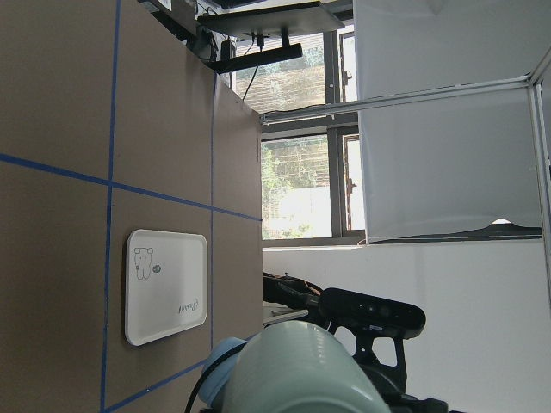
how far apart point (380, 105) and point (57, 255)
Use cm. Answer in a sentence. Point (380, 105) and point (57, 255) are 110.7 centimetres apart.
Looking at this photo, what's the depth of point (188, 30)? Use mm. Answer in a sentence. Point (188, 30) is at a depth of 1111 millimetres.
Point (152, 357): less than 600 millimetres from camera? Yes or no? no
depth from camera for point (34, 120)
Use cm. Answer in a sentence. Seen from the camera, point (34, 120) lies at a depth of 58.7 centimetres.
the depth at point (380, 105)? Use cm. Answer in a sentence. Point (380, 105) appears at a camera distance of 136.3 centimetres.
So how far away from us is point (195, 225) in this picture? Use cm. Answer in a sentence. Relative to the camera, point (195, 225) sits at a depth of 101.7 centimetres.
